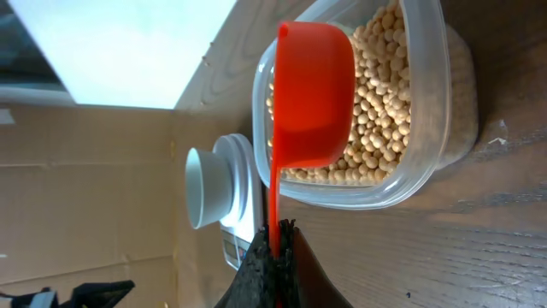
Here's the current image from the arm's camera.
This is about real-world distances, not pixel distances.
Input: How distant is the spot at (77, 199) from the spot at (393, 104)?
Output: 1162 mm
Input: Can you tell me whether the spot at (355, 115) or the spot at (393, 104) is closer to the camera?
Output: the spot at (393, 104)
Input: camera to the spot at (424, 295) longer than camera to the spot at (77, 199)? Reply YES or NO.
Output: NO
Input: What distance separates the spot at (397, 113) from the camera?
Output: 146 mm
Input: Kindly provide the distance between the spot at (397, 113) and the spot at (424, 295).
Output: 124 mm
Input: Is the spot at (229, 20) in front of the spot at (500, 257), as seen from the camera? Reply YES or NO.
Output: NO
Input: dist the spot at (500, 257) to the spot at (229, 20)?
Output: 525 mm
